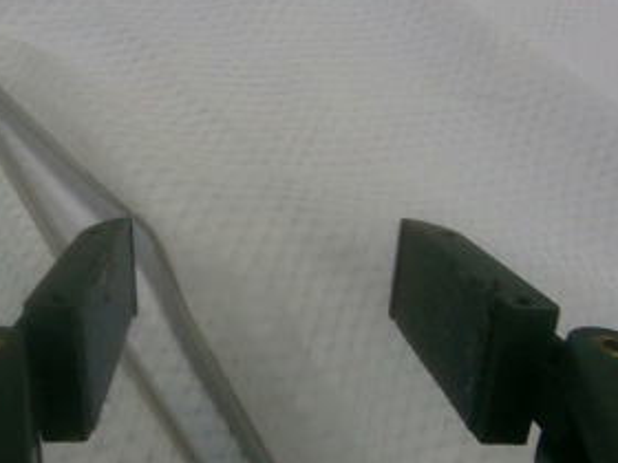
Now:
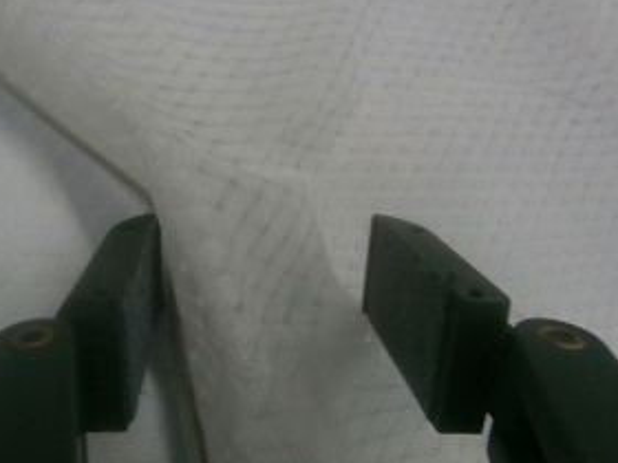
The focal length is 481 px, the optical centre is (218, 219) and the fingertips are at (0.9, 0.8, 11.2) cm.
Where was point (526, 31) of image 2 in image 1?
[453, 60]
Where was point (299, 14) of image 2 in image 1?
[280, 74]
